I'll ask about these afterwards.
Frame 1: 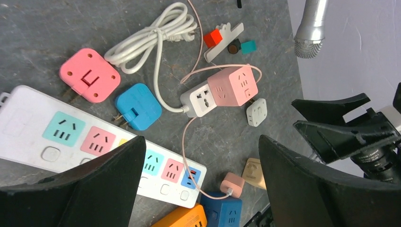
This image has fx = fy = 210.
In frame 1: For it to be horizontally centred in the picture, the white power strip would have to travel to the right.
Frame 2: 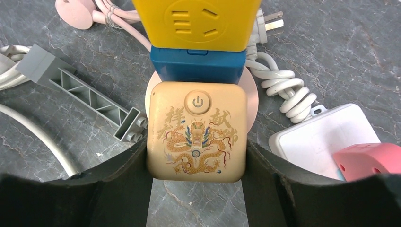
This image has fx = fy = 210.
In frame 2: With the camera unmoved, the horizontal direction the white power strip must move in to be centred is left.
